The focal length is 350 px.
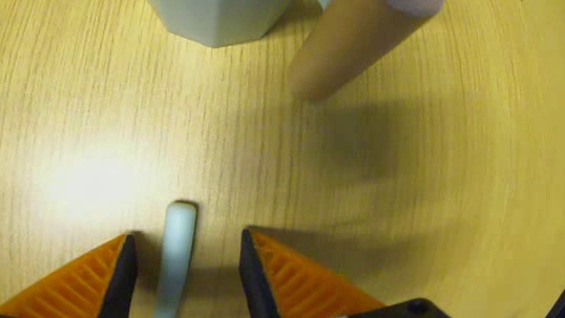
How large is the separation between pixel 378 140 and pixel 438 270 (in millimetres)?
97

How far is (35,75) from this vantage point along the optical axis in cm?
12.0

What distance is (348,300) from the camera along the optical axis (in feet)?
0.328

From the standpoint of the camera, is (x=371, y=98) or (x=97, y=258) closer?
(x=97, y=258)

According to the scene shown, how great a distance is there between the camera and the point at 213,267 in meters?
0.142

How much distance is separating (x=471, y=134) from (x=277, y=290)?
14.5 cm

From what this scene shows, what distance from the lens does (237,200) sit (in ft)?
0.474

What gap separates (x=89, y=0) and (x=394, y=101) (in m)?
0.162

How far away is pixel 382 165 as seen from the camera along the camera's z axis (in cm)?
16.1

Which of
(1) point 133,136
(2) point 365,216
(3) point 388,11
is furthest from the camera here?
(2) point 365,216

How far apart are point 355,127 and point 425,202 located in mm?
62

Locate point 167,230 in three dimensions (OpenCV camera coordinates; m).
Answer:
(-0.045, 0.034, 0.130)

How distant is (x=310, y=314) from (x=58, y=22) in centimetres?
17.4

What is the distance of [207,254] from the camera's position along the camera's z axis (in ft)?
0.464

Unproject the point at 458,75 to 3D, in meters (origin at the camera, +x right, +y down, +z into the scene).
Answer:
(0.107, -0.048, 0.176)

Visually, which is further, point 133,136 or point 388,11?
point 133,136

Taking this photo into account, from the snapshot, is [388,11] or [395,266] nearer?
[388,11]

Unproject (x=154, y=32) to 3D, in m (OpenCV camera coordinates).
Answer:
(-0.056, -0.065, 0.135)

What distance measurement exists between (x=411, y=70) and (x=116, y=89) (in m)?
0.148

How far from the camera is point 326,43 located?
3.57 inches

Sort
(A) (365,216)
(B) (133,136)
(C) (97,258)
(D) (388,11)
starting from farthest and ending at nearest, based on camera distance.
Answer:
(A) (365,216)
(B) (133,136)
(C) (97,258)
(D) (388,11)

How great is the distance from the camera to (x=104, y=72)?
129mm

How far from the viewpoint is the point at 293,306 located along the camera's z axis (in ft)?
0.318
